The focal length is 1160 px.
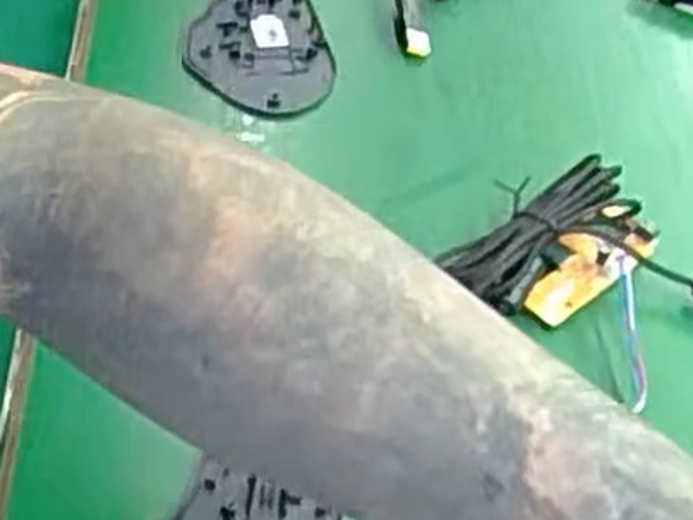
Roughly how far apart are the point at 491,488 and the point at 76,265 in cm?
11.4

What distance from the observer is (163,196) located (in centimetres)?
28.9

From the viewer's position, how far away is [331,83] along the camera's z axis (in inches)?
23.05

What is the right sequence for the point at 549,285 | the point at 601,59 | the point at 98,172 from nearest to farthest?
the point at 98,172 < the point at 549,285 < the point at 601,59

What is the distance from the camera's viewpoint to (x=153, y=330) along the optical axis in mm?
292

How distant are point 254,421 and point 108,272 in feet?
0.18

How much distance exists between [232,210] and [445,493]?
0.09 m

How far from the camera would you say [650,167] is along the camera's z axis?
1.925ft

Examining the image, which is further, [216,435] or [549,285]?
[549,285]

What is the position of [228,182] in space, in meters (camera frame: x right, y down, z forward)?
(-0.030, -0.019, 0.295)

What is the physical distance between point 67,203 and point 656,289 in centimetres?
31.1

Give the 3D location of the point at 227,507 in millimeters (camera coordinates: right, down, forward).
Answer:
(-42, 85, 411)

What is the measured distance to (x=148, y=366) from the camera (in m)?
0.30

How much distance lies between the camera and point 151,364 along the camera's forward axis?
30.1 cm

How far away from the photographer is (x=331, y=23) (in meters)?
0.62

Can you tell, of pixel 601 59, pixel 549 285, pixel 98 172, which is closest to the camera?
pixel 98 172

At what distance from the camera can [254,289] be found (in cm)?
29.0

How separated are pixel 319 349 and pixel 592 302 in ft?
0.81

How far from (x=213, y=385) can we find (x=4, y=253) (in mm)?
64

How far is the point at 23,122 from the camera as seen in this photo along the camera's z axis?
289mm

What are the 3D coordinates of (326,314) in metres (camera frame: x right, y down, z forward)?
(-0.005, 0.013, 0.292)

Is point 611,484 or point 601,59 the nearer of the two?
point 611,484

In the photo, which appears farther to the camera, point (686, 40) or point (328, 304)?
point (686, 40)
